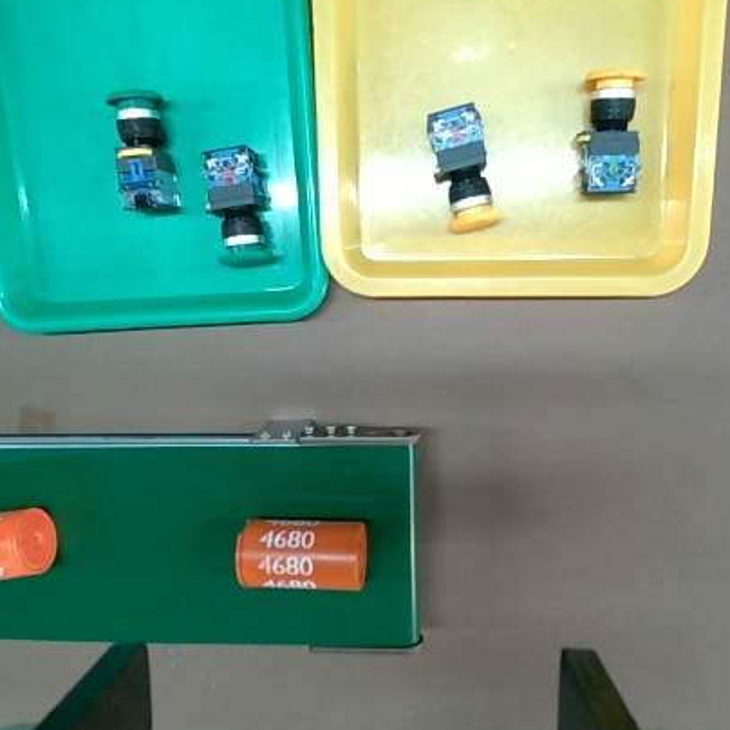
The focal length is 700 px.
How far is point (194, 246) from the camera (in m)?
0.523
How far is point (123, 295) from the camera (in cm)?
53.3
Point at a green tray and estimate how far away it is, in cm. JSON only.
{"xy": [44, 46], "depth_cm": 49.8}
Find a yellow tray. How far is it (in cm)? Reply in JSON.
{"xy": [409, 46], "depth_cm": 48.3}
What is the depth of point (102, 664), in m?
0.137
